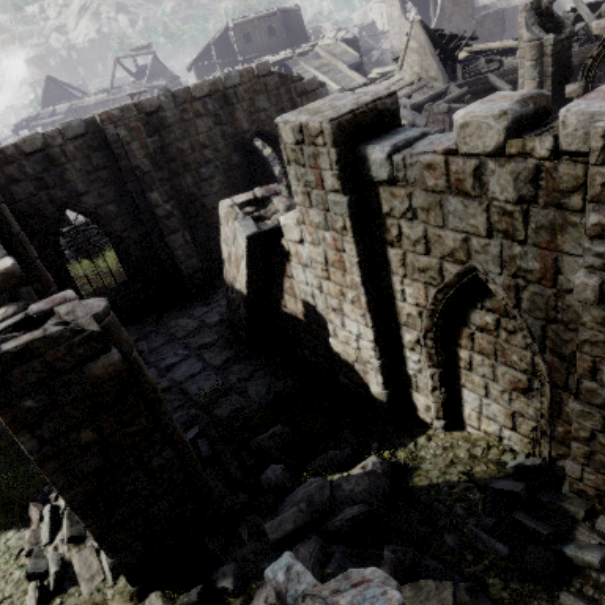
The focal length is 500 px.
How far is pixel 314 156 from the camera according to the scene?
23.9ft

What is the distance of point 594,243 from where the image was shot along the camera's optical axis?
4.56m

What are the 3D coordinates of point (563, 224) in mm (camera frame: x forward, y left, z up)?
(5108, -2641, 784)

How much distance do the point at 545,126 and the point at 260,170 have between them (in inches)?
522

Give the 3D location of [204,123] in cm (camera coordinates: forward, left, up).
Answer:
(1636, 313, 565)

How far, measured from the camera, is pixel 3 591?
8340mm

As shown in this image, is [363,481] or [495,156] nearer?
[495,156]

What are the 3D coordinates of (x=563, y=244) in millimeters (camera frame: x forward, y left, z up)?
(5212, -2699, 589)

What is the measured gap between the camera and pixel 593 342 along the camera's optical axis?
5.05 meters

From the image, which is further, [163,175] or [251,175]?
[251,175]

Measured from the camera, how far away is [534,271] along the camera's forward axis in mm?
5643

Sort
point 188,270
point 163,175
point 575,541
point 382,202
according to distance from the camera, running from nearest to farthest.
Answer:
point 575,541 → point 382,202 → point 163,175 → point 188,270

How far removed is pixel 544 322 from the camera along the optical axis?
5.87 meters

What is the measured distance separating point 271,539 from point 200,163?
509 inches

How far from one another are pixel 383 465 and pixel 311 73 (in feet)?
121

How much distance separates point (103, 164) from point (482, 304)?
12.2 meters

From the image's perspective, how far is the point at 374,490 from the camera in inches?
283

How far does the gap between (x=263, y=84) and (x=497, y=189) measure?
1360 centimetres

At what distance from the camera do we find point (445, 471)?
7.86 m

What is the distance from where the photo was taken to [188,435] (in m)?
10.6

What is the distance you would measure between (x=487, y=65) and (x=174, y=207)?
23.6 m

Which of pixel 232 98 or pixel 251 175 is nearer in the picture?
pixel 232 98

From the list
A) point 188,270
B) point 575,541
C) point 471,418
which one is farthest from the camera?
point 188,270
